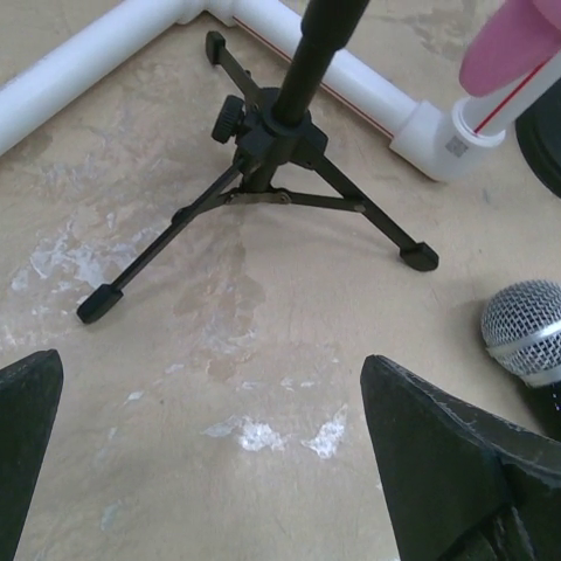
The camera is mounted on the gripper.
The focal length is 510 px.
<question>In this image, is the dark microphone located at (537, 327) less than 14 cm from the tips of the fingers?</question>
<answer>no</answer>
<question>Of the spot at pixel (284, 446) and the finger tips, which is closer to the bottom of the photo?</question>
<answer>the spot at pixel (284, 446)</answer>
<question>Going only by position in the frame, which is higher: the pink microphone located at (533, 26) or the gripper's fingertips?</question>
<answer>the pink microphone located at (533, 26)</answer>
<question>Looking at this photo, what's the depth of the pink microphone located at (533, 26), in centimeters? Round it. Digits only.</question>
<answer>15</answer>
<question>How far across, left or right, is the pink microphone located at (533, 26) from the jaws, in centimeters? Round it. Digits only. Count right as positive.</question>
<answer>10</answer>
